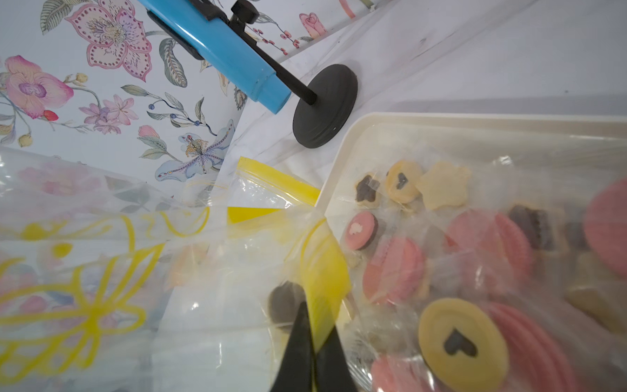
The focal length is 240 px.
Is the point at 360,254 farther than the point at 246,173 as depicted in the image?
No

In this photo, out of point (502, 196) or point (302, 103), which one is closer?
point (502, 196)

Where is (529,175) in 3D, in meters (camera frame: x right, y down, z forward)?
(0.117, -0.010, 0.130)

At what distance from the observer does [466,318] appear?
3.89 inches

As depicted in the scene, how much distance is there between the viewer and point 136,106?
0.536m

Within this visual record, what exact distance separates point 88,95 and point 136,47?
0.467ft

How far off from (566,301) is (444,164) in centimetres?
9.1

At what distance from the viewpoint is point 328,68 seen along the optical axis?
0.311 m

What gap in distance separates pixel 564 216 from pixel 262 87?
0.205 m

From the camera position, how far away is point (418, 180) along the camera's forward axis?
0.177m

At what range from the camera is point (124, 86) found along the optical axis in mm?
517

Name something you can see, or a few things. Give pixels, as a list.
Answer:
- yellow zip strip [326,271]

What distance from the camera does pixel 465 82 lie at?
17.9cm

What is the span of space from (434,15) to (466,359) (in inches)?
10.28

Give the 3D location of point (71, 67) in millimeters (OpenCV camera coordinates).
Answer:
(-499, -247, 464)

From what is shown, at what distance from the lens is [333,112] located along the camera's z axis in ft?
0.908

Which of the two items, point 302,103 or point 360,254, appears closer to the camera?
point 360,254

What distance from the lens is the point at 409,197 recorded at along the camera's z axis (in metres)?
0.178
